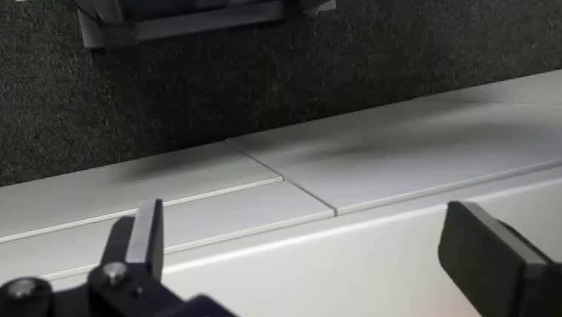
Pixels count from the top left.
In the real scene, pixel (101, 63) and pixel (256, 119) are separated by 0.4 m, point to point.
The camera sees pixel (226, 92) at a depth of 1.4 m.
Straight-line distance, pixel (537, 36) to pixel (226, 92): 0.9 m.
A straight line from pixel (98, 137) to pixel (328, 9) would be 0.7 m long.
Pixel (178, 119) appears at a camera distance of 1.4 m.
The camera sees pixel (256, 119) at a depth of 1.4 m.
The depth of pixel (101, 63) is 1.3 m.
